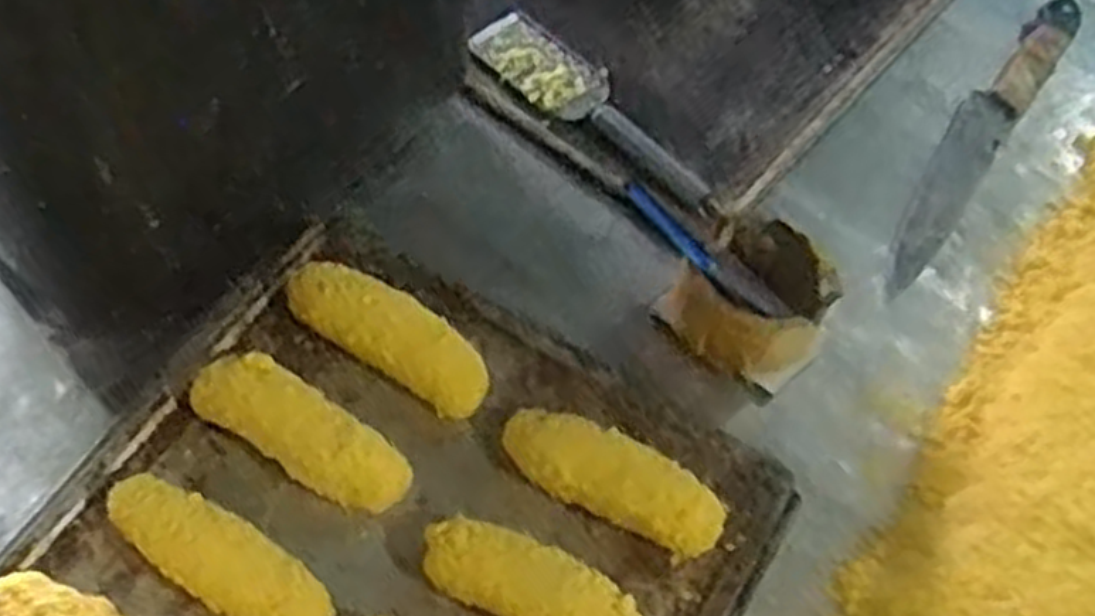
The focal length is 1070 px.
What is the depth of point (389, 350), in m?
0.609
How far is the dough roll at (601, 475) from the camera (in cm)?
59.2
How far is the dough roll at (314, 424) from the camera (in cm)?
59.5
